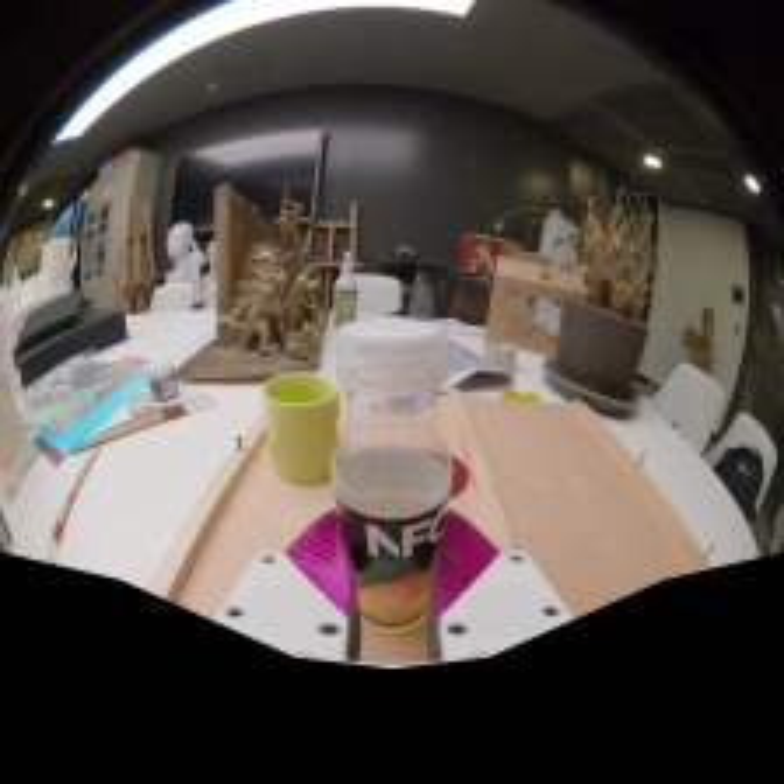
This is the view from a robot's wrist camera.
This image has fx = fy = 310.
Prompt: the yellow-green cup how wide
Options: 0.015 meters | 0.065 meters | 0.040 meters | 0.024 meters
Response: 0.065 meters

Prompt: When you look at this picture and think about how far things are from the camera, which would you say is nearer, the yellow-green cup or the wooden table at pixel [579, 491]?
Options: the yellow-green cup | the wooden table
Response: the yellow-green cup

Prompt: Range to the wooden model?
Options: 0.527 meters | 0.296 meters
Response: 0.527 meters

